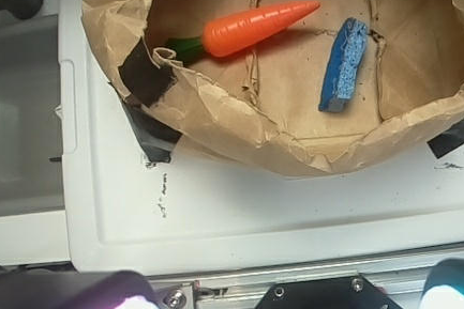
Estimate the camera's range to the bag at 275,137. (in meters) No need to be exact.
0.17 meters.

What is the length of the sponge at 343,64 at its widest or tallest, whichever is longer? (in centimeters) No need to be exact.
8 centimeters.

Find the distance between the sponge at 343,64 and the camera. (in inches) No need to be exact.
11 inches.

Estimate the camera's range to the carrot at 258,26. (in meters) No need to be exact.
0.28 meters.

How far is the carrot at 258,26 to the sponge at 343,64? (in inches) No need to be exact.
3 inches.

